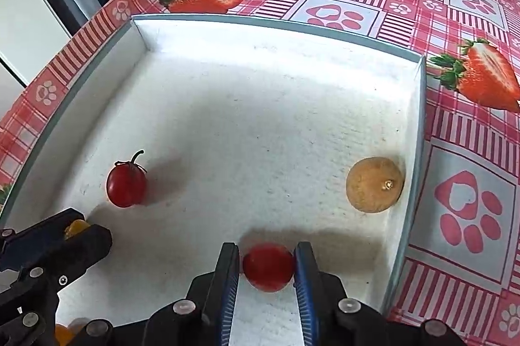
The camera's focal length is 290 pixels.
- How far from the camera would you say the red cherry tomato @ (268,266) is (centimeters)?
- approx. 11.2 centimeters
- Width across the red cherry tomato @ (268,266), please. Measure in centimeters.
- approx. 2.1 centimeters
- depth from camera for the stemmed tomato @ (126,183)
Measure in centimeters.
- approx. 13.6 centimeters
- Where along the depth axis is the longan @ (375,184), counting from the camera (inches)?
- approx. 4.5 inches
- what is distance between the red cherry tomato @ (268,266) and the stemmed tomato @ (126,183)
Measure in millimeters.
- approx. 83 millimeters
